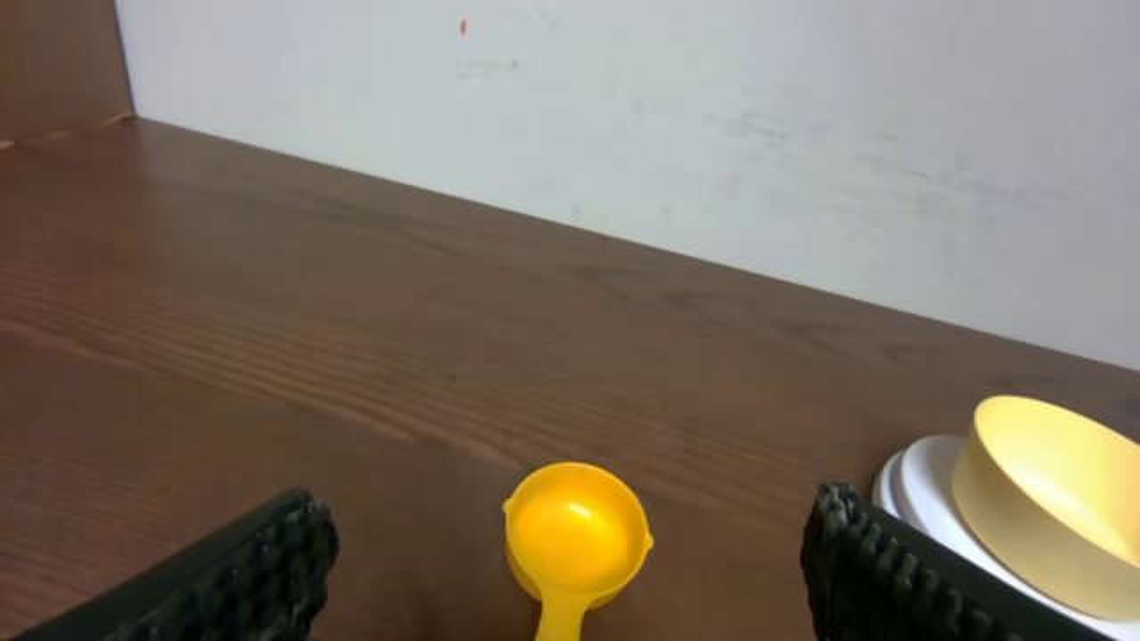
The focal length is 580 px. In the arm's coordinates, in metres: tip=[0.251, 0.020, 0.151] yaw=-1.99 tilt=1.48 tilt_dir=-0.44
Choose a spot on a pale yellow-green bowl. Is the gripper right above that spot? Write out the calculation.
Pale yellow-green bowl: pixel (1046, 470)
Spot straight below the gripper: below the picture
Error right in the picture ~ 0.296 m
Error up in the picture ~ 0.169 m
Picture right, in the arm's axes = (cos(yaw), sin(yaw)) = (cos(-1.99), sin(-1.99)) = (-0.407, -0.913)
Picture up, in the arm's axes = (-sin(yaw), cos(yaw)) = (0.913, -0.407)
Move = error right * picture right + error up * picture up = 0.296 * (-0.407, -0.913) + 0.169 * (0.913, -0.407) = (0.034, -0.339) m
Goal = tip + move = (0.251, 0.020) + (0.034, -0.339) = (0.285, -0.319) m
Distance to move = sqrt(0.034**2 + (-0.339)**2) = 0.341 m
Lined up (within 0.02 m)? 0.341 >= 0.02, so no
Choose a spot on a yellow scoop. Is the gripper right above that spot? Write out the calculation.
Yellow scoop: pixel (579, 542)
Spot straight below the gripper: below the picture
Error right in the picture ~ 0.036 m
Error up in the picture ~ 0.118 m
Picture right, in the arm's axes = (cos(yaw), sin(yaw)) = (cos(-1.99), sin(-1.99)) = (-0.407, -0.913)
Picture up, in the arm's axes = (-sin(yaw), cos(yaw)) = (0.913, -0.407)
Move = error right * picture right + error up * picture up = 0.036 * (-0.407, -0.913) + 0.118 * (0.913, -0.407) = (0.093, -0.081) m
Goal = tip + move = (0.251, 0.020) + (0.093, -0.081) = (0.344, -0.061) m
Distance to move = sqrt(0.093**2 + (-0.081)**2) = 0.123 m
Lined up (within 0.02 m)? 0.123 >= 0.02, so no
